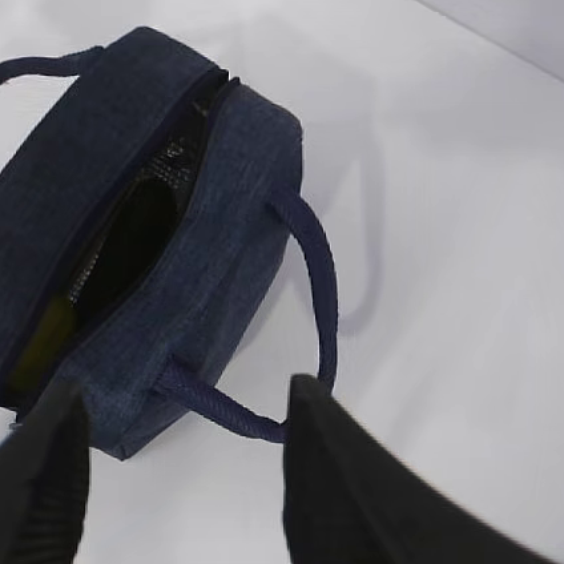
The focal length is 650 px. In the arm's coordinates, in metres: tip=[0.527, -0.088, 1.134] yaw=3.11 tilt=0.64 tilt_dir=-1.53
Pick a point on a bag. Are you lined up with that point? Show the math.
Bag: pixel (128, 172)
Where the gripper would land if it went straight down: (200, 421)
Offset right in the image ≈ -0.032 m
Offset up in the image ≈ 0.121 m
Image right, in the arm's axes = (cos(yaw), sin(yaw)) = (cos(3.11), sin(3.11)) = (-1.000, 0.032)
Image up, in the arm's axes = (-sin(yaw), cos(yaw)) = (-0.032, -1.000)
Move = offset right × image right + offset up × image up = -0.032 × (-1.000, 0.032) + 0.121 × (-0.032, -1.000) = (0.028, -0.122) m
Goal = tip + move = (0.527, -0.088) + (0.028, -0.122) = (0.555, -0.210) m
Length of the move = √(0.028² + (-0.122)²) = 0.125 m
Lined up (within 0.02 m)? 0.125 ≥ 0.02, so no
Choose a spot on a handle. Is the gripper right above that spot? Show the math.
Handle: pixel (178, 382)
Where the gripper would land if it went straight down: (200, 421)
Offset right in the image ≈ -0.009 m
Offset up in the image ≈ 0.019 m
Image right, in the arm's axes = (cos(yaw), sin(yaw)) = (cos(3.11), sin(3.11)) = (-1.000, 0.032)
Image up, in the arm's axes = (-sin(yaw), cos(yaw)) = (-0.032, -1.000)
Move = offset right × image right + offset up × image up = -0.009 × (-1.000, 0.032) + 0.019 × (-0.032, -1.000) = (0.008, -0.019) m
Goal = tip + move = (0.527, -0.088) + (0.008, -0.019) = (0.535, -0.107) m
Length of the move = √(0.008² + (-0.019)²) = 0.021 m
Lined up (within 0.02 m)? 0.021 ≥ 0.02, so no
